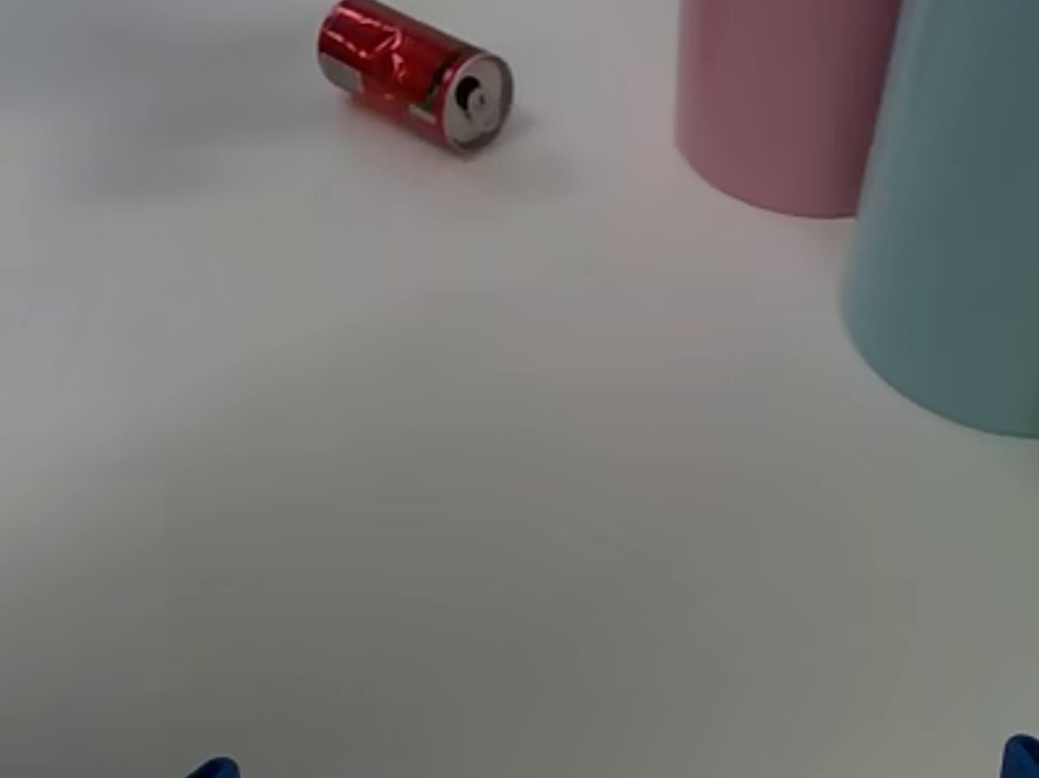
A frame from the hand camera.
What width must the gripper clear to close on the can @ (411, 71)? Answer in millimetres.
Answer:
51 millimetres.
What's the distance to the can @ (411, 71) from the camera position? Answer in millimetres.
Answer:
516 millimetres.
